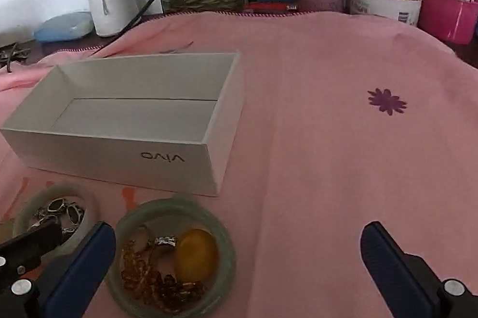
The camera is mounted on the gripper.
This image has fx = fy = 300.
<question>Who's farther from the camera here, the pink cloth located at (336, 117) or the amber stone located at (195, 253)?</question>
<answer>pink cloth</answer>
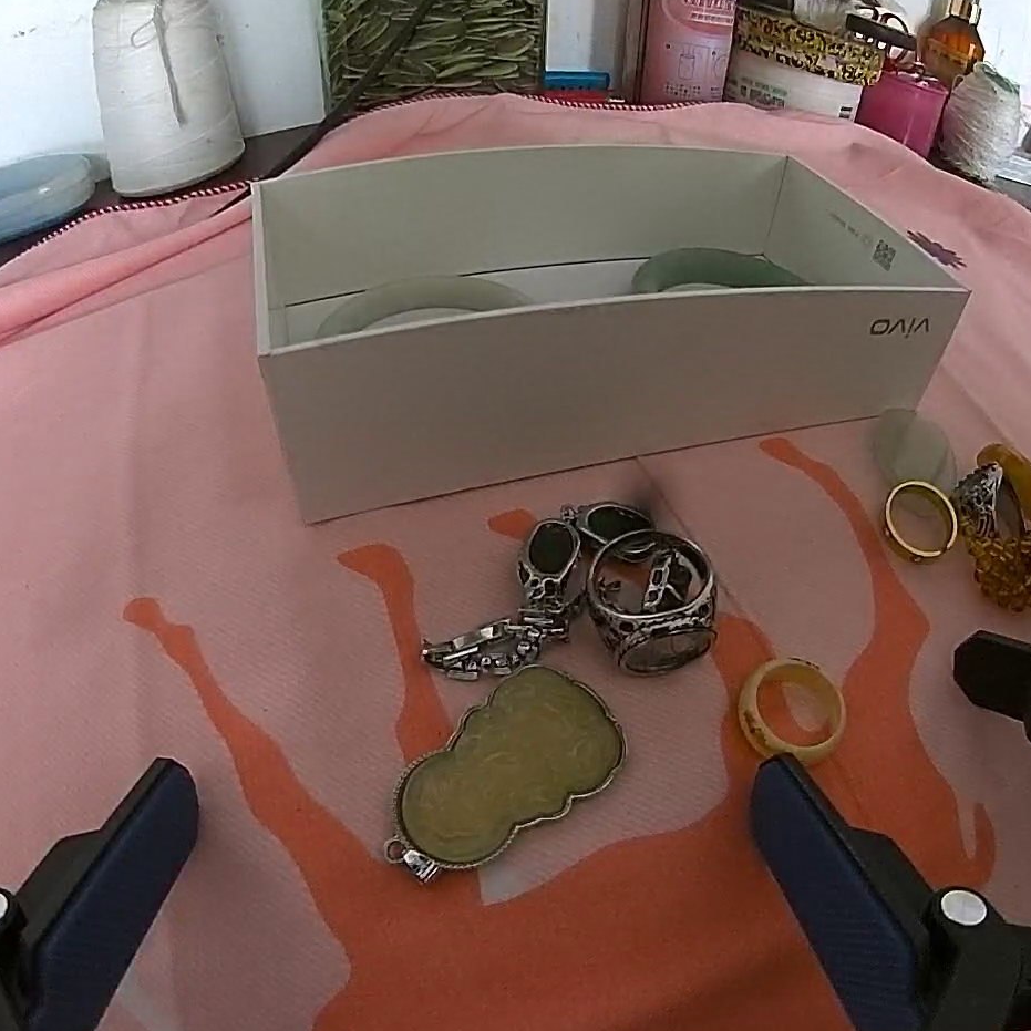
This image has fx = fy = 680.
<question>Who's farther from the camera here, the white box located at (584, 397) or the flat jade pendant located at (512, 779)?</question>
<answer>white box</answer>
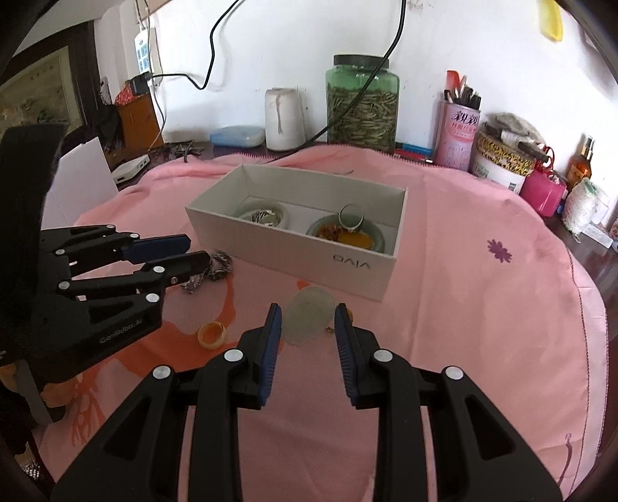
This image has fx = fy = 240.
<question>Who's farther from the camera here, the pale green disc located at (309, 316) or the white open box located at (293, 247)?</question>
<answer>white open box</answer>
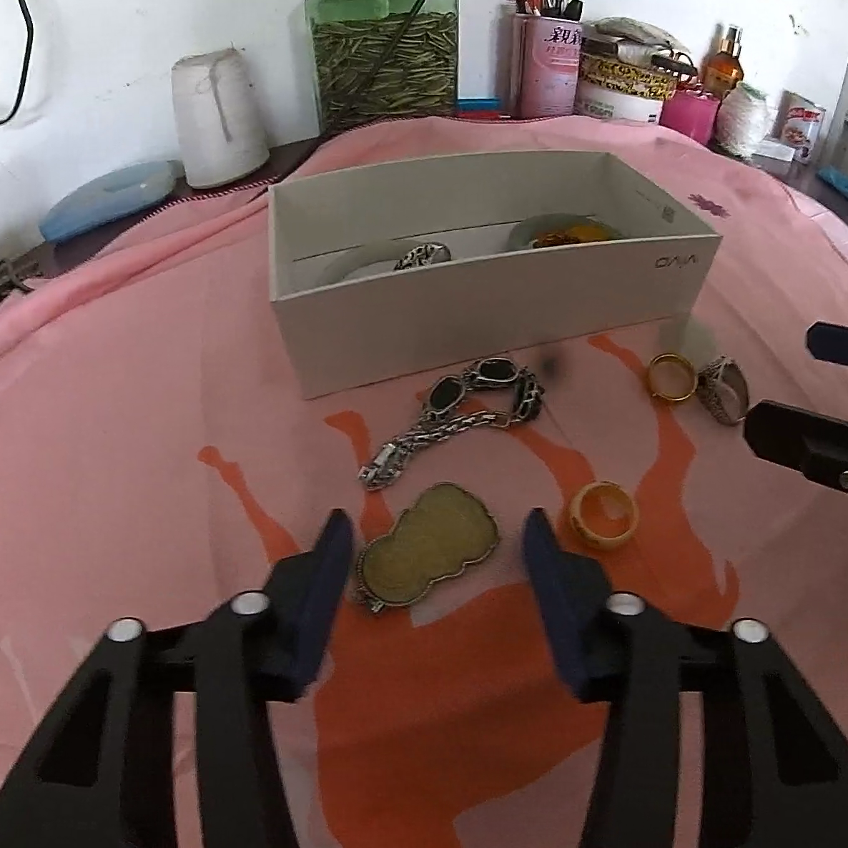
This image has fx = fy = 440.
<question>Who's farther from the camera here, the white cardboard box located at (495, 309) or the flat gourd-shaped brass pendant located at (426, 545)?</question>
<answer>white cardboard box</answer>
